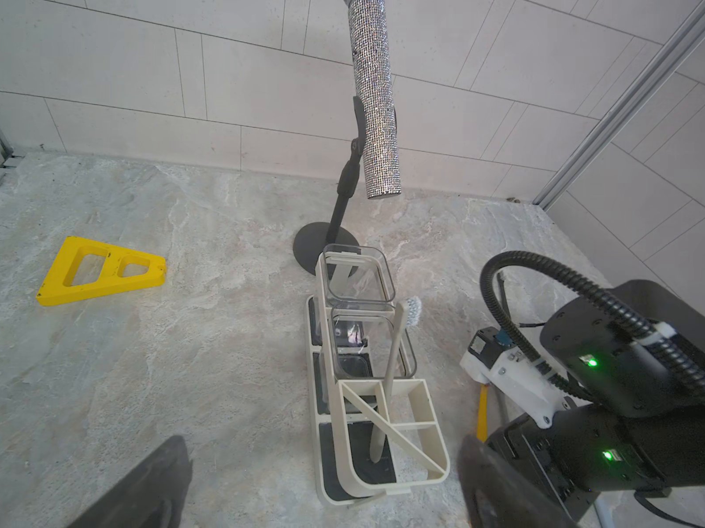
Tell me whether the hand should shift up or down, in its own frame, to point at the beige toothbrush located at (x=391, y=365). down
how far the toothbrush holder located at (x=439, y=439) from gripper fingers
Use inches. 6.8
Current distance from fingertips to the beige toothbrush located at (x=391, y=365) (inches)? 6.2
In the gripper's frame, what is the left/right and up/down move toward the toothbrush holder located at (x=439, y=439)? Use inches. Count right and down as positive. 3.5, 4.7
